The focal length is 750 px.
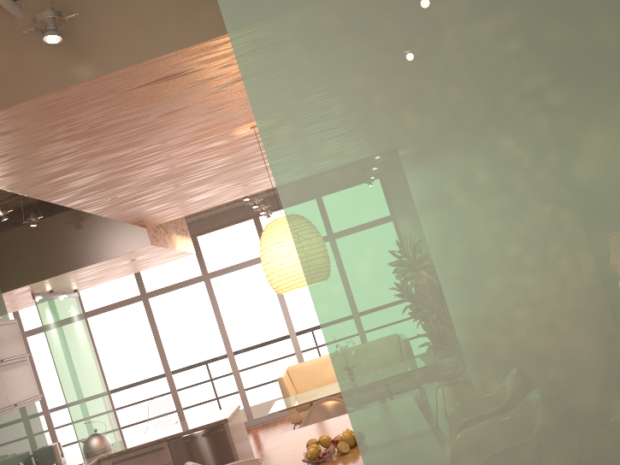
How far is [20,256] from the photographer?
737 centimetres

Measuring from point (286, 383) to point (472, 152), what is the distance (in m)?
8.14

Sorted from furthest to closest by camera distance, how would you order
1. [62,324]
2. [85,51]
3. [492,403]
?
[62,324] > [85,51] > [492,403]

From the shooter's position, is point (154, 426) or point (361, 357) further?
point (154, 426)

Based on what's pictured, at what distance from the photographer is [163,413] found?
11.6m

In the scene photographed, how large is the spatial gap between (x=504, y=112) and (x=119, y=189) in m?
3.76

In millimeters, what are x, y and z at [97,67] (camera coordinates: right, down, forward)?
(-852, -656, 3058)

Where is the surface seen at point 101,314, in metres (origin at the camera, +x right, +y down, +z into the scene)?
(-3.27, 1.29, 11.74)

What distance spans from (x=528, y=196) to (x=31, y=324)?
11.2 metres

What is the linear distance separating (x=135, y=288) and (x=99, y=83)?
8.95 m

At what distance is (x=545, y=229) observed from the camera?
1.89 meters

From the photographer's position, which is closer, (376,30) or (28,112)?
(376,30)

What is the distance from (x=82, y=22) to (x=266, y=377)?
9025 millimetres

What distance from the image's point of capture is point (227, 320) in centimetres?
1165

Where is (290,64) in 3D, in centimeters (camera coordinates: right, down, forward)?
(-5, -43, 195)

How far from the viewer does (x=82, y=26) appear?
10.1 feet

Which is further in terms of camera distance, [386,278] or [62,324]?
[62,324]

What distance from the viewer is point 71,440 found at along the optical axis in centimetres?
1164

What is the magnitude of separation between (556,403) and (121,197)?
4.20 metres

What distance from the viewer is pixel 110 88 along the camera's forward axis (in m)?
3.23

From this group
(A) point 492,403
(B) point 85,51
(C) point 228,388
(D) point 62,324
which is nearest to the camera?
(A) point 492,403

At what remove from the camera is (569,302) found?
1.88 metres

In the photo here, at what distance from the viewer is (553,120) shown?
1.91 m
